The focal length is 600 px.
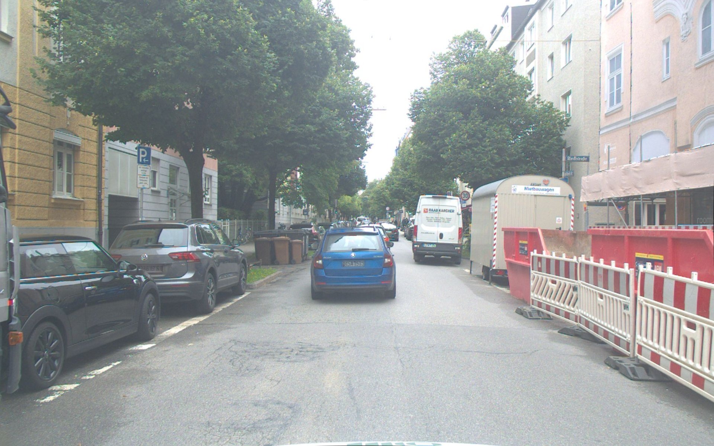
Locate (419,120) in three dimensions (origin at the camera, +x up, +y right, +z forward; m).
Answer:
(5.05, 3.02, 32.23)

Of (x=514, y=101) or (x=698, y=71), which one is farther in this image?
(x=514, y=101)

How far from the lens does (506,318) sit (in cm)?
1015

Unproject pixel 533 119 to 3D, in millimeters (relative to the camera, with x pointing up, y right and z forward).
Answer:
(4734, 8504, 29846)

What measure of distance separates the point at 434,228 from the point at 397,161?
44880 millimetres

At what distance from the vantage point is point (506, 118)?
2906 cm

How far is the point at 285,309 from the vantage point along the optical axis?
11050 mm

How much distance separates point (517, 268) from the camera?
530 inches

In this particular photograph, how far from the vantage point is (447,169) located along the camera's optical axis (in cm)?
2892

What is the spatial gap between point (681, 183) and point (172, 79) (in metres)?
12.9

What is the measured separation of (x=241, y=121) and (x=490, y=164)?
13748 millimetres

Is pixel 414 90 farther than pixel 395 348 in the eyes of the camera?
Yes

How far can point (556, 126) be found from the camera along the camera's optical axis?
2951cm

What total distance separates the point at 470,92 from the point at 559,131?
4.90 metres

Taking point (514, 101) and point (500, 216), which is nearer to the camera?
point (500, 216)

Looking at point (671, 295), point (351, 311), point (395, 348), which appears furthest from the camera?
point (351, 311)

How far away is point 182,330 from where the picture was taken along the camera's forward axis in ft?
29.5

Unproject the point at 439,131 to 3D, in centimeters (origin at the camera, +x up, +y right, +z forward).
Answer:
(430, 397, 3094)

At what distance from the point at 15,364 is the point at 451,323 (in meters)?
6.56

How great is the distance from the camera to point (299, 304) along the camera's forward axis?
11.7 meters

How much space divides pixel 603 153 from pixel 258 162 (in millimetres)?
14641

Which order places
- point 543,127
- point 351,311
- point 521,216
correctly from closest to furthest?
point 351,311 → point 521,216 → point 543,127

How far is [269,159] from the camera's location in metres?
28.2
